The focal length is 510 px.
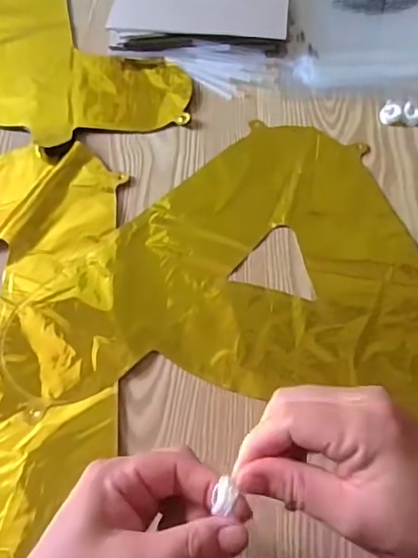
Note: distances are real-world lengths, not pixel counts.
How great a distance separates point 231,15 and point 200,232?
30.6 cm

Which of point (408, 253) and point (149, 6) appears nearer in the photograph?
point (408, 253)

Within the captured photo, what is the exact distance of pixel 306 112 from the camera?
0.546 meters

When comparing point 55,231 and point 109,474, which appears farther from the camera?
point 55,231

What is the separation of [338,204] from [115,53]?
32.4 centimetres

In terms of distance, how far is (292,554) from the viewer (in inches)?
13.51

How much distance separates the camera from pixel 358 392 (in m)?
0.252

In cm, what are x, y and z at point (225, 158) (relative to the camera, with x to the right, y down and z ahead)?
(1.6, -12.3, 51.8)

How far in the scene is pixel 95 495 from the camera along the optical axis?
0.245m

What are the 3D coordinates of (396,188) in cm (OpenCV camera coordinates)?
(17.9, -8.7, 49.7)

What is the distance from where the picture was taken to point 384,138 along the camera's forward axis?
52.8cm

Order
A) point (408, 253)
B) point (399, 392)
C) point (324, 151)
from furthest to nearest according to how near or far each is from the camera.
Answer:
point (324, 151)
point (408, 253)
point (399, 392)

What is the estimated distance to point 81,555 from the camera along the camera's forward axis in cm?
23.0

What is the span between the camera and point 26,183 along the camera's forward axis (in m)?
0.492

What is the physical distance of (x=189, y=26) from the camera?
0.602 meters

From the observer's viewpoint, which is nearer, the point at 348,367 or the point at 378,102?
the point at 348,367

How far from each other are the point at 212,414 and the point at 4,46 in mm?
499

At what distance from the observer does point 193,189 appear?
0.500 meters

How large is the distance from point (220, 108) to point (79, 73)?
173mm

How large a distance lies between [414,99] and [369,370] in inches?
12.35

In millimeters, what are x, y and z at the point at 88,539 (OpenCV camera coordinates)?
(-55, 118, 233)

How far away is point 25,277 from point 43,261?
21 mm

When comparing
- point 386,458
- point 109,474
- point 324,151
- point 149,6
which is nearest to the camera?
point 386,458
